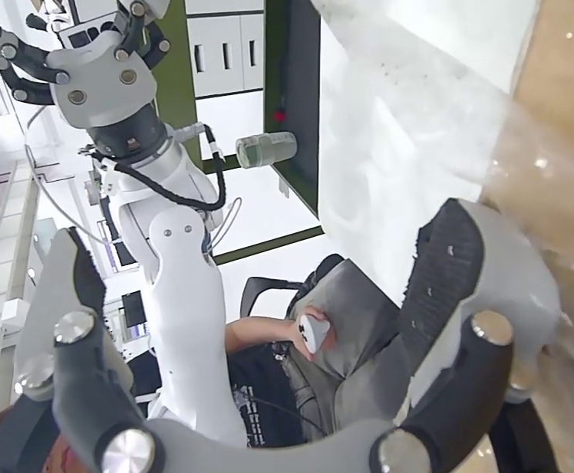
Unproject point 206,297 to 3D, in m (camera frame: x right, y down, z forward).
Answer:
(-0.085, 0.062, 0.374)

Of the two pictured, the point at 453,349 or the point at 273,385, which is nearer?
the point at 453,349

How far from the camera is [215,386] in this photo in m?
0.43

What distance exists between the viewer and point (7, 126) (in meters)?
5.89

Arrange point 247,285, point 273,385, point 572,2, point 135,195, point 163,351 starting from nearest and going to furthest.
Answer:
point 572,2 → point 135,195 → point 163,351 → point 273,385 → point 247,285

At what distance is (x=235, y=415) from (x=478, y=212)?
45.2 centimetres

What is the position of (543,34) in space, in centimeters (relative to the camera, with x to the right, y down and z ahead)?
(5.3, -4.2, 6.9)

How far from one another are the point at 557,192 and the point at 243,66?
1.67 meters

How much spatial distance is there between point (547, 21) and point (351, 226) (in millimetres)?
401

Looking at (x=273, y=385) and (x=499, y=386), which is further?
(x=273, y=385)

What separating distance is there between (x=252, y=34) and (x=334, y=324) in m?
1.30

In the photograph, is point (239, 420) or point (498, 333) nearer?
point (498, 333)

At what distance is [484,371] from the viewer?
2.85 inches

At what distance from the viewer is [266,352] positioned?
0.82 m

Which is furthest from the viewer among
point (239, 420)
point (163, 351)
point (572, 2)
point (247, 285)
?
point (247, 285)

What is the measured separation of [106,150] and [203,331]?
0.21 meters

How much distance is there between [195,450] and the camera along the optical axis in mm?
62

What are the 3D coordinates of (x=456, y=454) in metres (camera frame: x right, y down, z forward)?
(0.029, 0.038, 0.064)

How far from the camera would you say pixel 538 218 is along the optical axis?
0.285 feet

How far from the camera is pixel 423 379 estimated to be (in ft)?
0.28

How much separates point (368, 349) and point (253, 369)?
0.25 metres

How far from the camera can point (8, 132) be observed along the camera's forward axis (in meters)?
5.95

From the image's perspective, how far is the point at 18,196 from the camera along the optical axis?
6.07 metres
